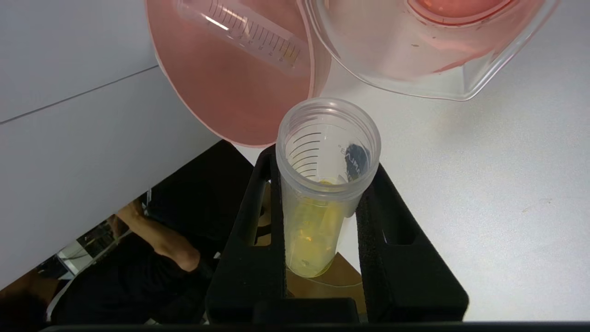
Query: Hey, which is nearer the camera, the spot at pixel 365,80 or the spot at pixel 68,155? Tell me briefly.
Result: The spot at pixel 365,80, I think.
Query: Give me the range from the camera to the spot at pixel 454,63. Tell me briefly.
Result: Around 11.8 cm.
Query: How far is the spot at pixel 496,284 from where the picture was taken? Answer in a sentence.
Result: The depth is 27.1 cm.
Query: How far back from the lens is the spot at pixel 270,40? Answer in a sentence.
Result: I'd estimate 23.1 cm.
